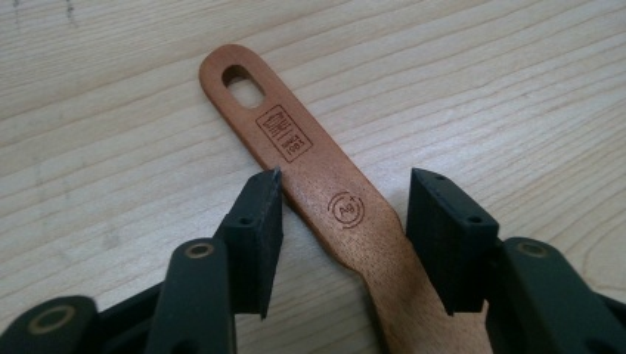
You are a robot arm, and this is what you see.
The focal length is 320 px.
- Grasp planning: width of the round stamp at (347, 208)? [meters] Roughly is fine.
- About 0.01 meters.
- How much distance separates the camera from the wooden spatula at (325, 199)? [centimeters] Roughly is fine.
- About 10 centimeters.
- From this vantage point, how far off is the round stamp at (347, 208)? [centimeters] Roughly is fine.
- About 10 centimeters.
